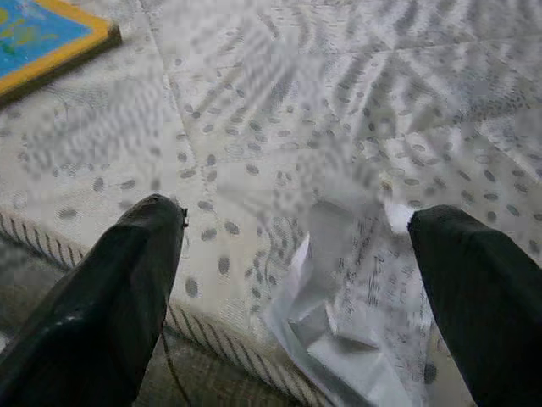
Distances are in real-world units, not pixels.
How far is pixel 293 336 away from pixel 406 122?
170 mm

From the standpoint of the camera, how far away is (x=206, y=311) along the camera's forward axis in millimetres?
138

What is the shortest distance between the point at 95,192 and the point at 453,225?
0.16m

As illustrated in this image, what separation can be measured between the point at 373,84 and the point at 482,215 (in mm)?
123

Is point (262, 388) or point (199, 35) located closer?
point (262, 388)

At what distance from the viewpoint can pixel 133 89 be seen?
0.23m

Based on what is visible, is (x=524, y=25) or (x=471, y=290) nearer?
(x=471, y=290)

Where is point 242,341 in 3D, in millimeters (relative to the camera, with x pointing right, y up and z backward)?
(-10, -53, -132)

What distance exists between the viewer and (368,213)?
139 mm

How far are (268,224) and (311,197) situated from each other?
0.093 ft

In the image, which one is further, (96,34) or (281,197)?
(96,34)

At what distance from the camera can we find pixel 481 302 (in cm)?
6.9

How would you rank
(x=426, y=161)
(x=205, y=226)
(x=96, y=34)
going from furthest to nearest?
(x=96, y=34), (x=426, y=161), (x=205, y=226)

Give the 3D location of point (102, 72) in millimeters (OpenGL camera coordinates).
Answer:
(-114, 88, -235)

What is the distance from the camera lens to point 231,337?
0.13 m

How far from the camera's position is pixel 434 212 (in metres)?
0.09

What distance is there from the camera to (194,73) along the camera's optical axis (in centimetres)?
24.3

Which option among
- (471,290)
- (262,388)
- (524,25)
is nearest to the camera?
(471,290)

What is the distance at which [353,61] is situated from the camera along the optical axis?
27.2 cm

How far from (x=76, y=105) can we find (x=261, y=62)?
0.427 ft

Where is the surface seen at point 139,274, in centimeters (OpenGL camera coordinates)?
(-2.6, -1.4, -6.8)

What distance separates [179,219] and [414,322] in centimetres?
10.2

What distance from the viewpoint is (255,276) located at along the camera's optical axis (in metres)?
0.15
